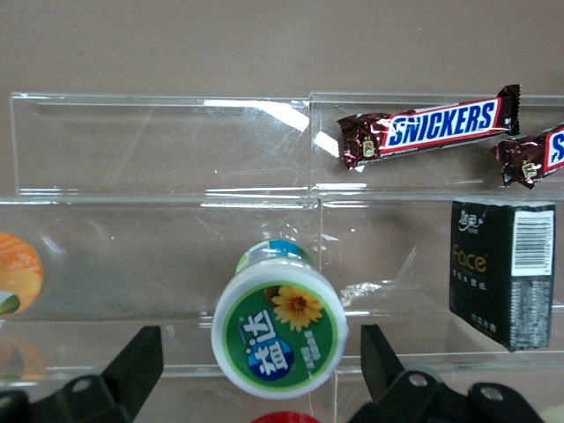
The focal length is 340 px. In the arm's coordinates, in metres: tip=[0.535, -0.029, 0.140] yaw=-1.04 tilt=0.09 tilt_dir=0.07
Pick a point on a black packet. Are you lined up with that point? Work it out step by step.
Black packet: at (502, 240)
Going straight down, the gripper lands at: (264, 328)
Error right in the image ≈ 0.119 m
Error up in the image ≈ 0.037 m
Image right, in the arm's axes = (cos(yaw), sin(yaw)) = (cos(-1.04), sin(-1.04)) = (0.506, -0.862)
Image up, in the arm's axes = (-sin(yaw), cos(yaw)) = (0.862, 0.506)
Move = error right * image right + error up * image up = 0.119 * (0.506, -0.862) + 0.037 * (0.862, 0.506) = (0.092, -0.084) m
Target = tip + move = (0.535, -0.029) + (0.092, -0.084) = (0.627, -0.113) m
Distance to move = sqrt(0.092^2 + (-0.084)^2) = 0.125 m
Lined up (within 0.02 m)? 0.125 >= 0.02, so no
